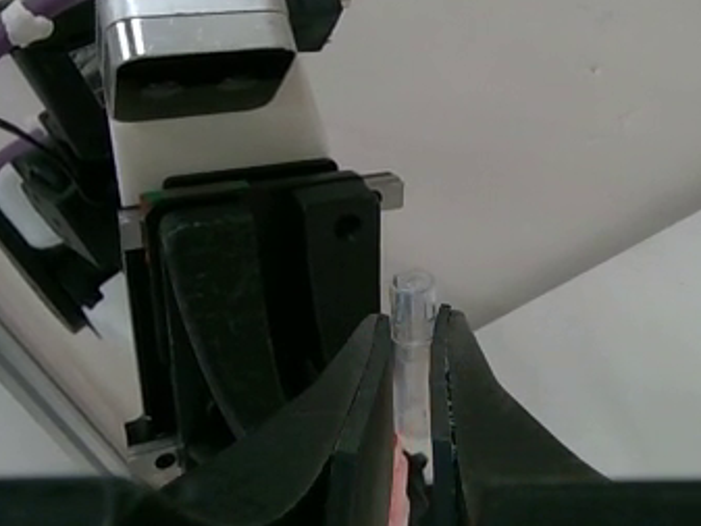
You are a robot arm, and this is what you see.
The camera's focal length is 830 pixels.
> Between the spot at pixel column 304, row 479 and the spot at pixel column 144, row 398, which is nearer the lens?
The spot at pixel column 304, row 479
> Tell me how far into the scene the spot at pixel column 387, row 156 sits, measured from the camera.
75.2 centimetres
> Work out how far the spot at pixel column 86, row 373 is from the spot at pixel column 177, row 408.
59.1 centimetres
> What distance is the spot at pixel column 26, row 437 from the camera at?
84.7 centimetres
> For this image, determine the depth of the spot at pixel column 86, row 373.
79.6 centimetres
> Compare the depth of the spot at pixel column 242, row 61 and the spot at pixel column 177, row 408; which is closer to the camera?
The spot at pixel column 242, row 61
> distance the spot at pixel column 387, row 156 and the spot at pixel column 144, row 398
52.4 centimetres
